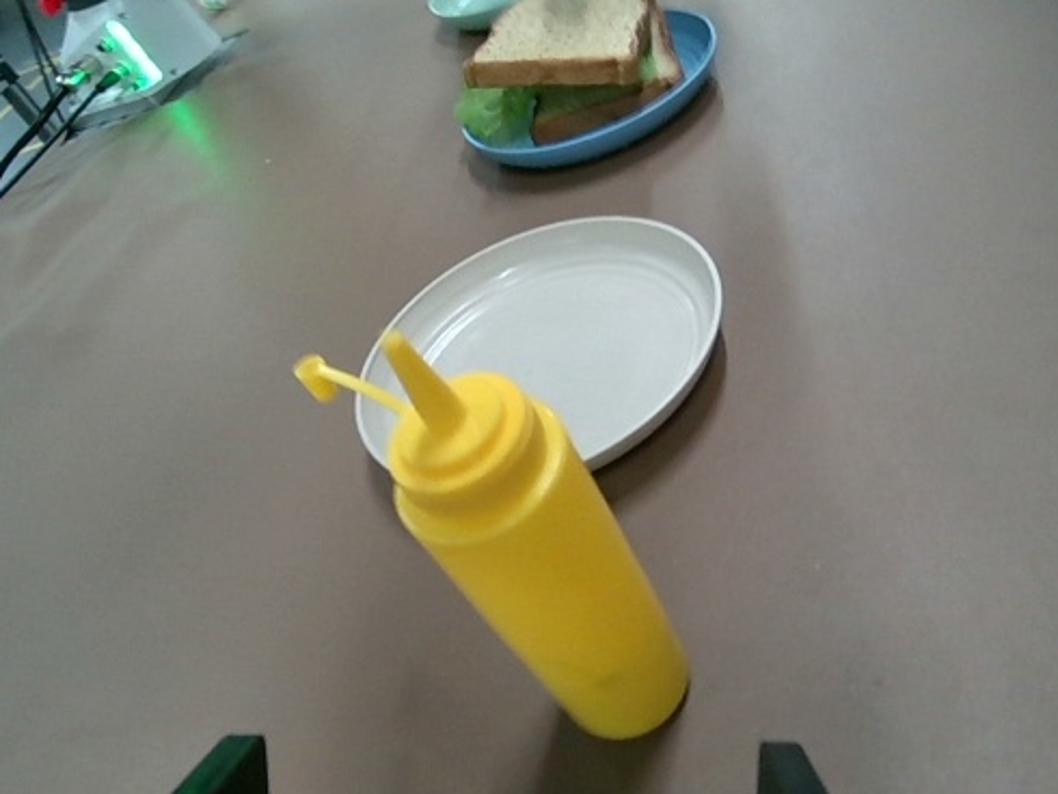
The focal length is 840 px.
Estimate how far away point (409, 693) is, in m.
0.339
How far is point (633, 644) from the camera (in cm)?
25.8
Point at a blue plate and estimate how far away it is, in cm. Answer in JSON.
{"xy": [692, 31], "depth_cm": 62.2}
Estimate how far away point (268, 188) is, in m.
0.743
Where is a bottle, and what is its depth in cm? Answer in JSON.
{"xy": [495, 493], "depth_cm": 19.6}
